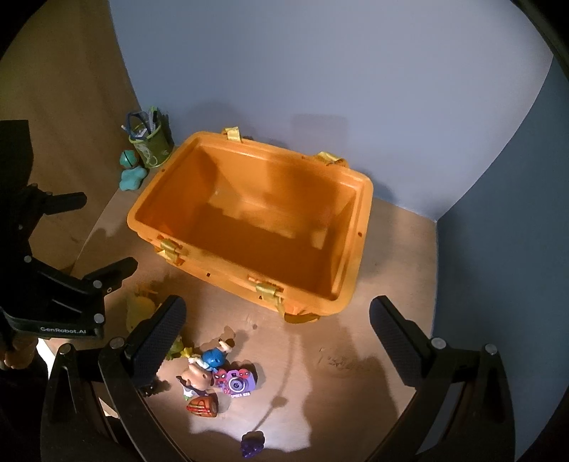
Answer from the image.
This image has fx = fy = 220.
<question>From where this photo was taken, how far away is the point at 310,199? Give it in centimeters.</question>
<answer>35.5 cm</answer>
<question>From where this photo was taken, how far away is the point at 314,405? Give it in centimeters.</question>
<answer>26.9 cm</answer>
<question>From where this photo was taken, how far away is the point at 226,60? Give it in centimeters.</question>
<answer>26.5 cm</answer>
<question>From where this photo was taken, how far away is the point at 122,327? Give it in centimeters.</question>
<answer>29.4 cm</answer>
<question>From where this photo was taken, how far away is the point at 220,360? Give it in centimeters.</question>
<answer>28.1 cm</answer>
